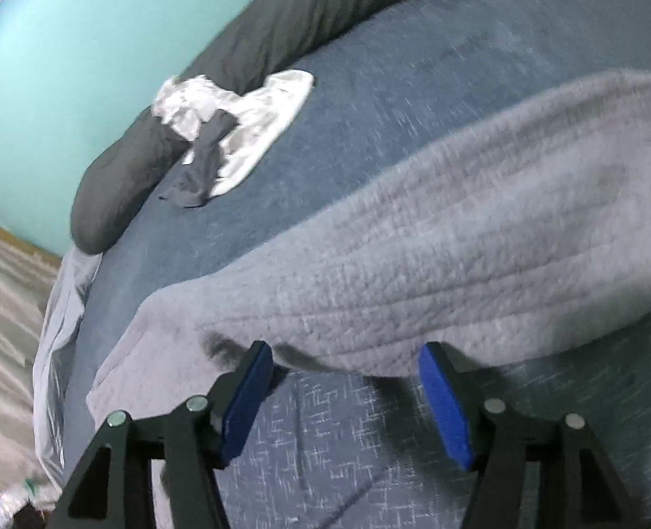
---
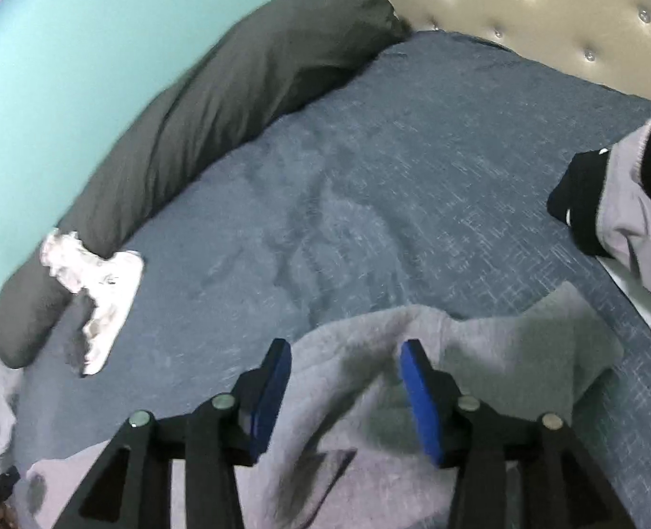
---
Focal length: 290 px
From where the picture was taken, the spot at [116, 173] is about 57.6cm away.
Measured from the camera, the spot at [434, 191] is 28.0cm away.
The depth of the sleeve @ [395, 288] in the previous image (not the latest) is 12.2cm.
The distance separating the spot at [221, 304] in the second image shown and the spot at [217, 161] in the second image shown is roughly 39.8cm.
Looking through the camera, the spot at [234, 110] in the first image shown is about 45.8cm away.
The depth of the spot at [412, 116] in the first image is 23.6cm.
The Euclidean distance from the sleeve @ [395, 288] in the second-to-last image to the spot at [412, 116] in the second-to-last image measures 19.2cm.
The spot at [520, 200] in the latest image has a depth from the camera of 22.3cm.
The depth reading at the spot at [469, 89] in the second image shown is 34.2cm.
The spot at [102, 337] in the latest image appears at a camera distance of 43.7cm.
